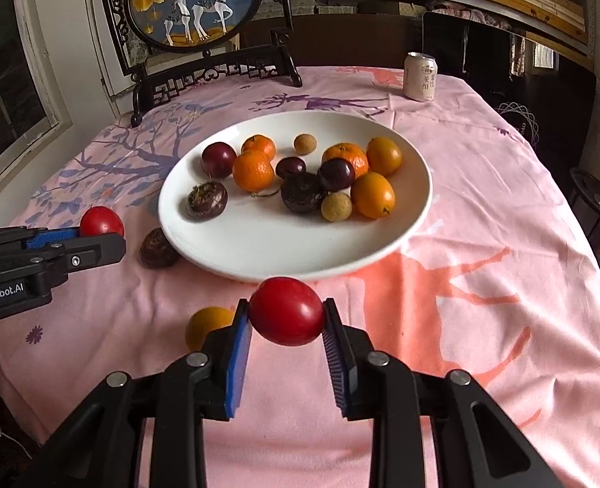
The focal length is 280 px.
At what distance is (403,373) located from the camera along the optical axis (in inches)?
2.73

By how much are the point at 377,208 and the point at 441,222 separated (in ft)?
0.224

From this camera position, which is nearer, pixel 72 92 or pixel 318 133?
pixel 318 133

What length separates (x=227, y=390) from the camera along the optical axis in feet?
0.224

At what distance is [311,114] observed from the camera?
325 mm

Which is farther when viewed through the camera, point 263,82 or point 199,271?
point 263,82

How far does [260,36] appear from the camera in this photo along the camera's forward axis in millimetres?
1030

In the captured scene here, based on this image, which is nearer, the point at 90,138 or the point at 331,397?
the point at 331,397

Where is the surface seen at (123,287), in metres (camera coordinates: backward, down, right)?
(-0.208, 0.040, -0.156)

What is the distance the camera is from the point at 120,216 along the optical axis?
0.273 meters

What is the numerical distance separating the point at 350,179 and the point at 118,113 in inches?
63.76

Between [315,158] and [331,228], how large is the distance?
11.0 centimetres

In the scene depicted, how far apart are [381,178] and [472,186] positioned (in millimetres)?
128

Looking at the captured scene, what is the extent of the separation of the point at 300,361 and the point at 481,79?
3.041 meters

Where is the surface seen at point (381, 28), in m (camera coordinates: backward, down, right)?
(-0.863, -0.901, 0.354)

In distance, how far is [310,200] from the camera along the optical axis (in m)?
0.226

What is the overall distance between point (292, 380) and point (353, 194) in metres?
0.149

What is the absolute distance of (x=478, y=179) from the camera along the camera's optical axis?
0.263 meters

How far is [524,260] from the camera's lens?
0.185 m

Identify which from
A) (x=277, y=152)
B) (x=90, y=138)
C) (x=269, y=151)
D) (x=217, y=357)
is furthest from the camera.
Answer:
(x=90, y=138)

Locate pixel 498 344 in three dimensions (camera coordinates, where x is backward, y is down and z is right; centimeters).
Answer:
(-14.7, 7.1, 14.0)

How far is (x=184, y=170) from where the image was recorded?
0.274 m

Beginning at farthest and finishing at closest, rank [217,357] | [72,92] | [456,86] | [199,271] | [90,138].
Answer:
[90,138], [72,92], [456,86], [199,271], [217,357]
